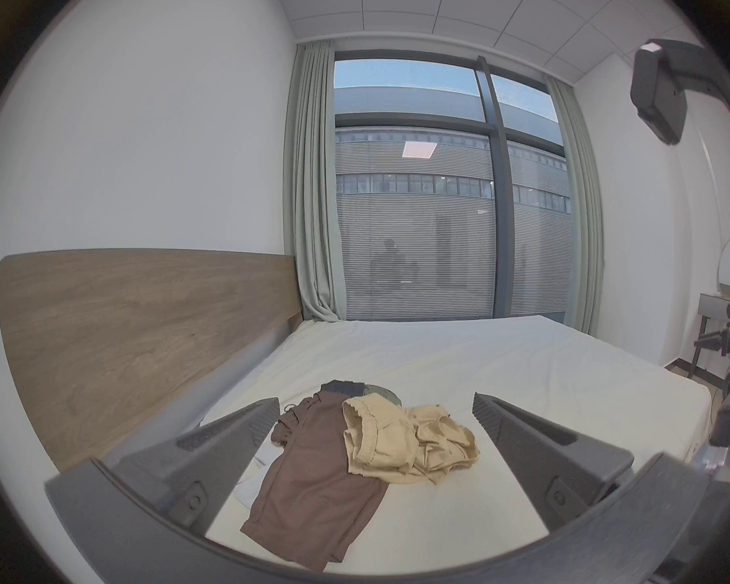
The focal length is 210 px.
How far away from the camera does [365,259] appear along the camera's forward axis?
1580 mm

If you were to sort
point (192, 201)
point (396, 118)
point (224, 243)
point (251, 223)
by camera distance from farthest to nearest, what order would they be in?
point (396, 118) → point (251, 223) → point (224, 243) → point (192, 201)

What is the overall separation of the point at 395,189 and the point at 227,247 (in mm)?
1258

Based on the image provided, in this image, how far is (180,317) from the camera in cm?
47.9

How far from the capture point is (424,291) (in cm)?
161.4

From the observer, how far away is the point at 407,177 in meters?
1.492

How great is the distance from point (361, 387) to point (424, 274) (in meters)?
1.180

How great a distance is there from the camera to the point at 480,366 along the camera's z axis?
75.7 cm

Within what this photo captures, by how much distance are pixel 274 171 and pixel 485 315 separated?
194.4 cm

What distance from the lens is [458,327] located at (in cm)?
127.7

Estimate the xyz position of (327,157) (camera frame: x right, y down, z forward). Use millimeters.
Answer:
(-261, -928, 1282)

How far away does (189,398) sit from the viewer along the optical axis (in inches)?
17.94

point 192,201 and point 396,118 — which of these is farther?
point 396,118

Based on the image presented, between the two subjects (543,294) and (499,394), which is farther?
(543,294)

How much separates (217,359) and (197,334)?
0.398ft

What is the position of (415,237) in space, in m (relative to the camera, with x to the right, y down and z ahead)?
(0.391, -0.425, 1.556)

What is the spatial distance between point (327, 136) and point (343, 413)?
1622mm

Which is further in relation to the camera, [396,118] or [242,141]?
[396,118]

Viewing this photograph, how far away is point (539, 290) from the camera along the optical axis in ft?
4.809

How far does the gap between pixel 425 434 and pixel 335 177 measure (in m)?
1.520

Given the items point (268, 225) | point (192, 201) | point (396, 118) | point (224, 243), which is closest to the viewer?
point (192, 201)

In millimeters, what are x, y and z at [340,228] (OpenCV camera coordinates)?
(-187, -484, 1547)

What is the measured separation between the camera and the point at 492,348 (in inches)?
36.22
